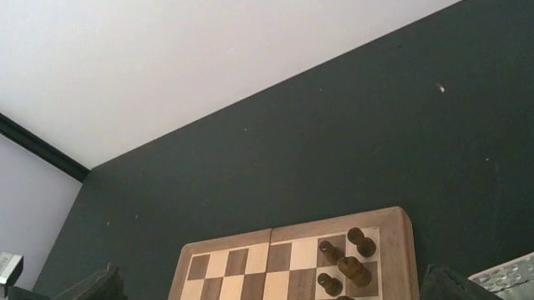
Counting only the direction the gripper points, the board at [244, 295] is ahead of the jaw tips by 20.7 cm.
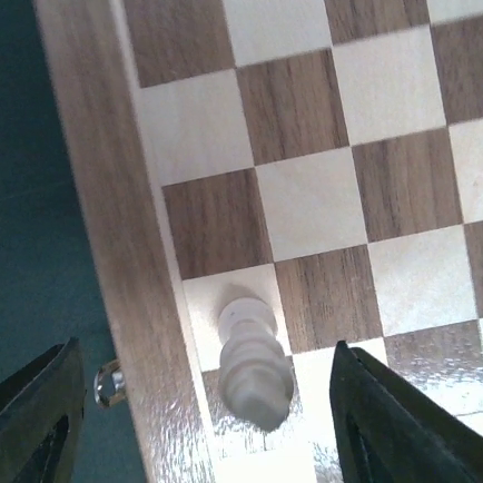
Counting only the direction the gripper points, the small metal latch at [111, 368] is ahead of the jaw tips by 4.3 cm.
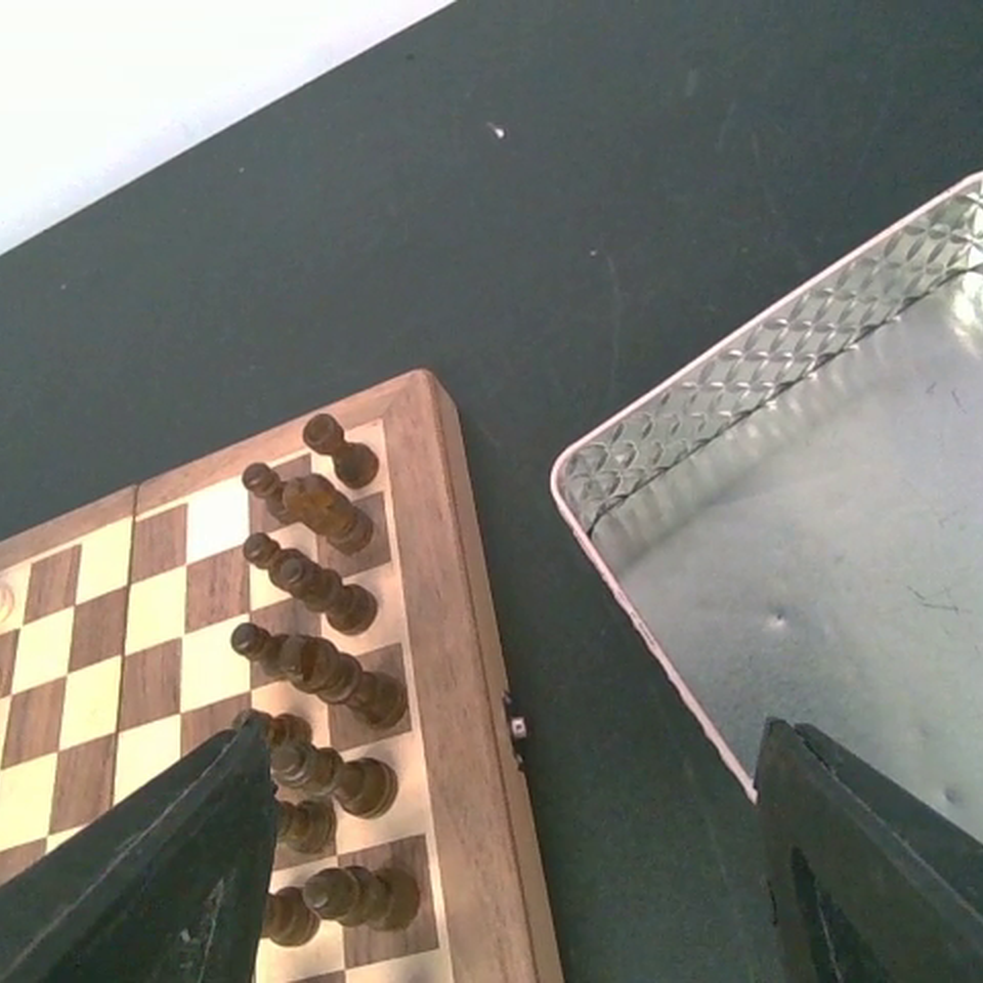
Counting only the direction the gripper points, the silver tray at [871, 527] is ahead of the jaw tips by 15.0 cm.
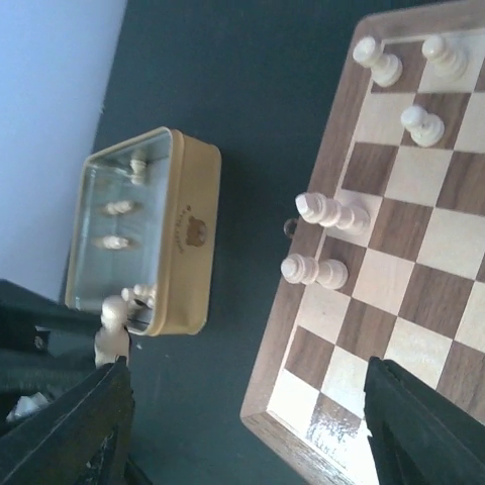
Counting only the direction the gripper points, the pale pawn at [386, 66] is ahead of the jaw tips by 17.5 cm.
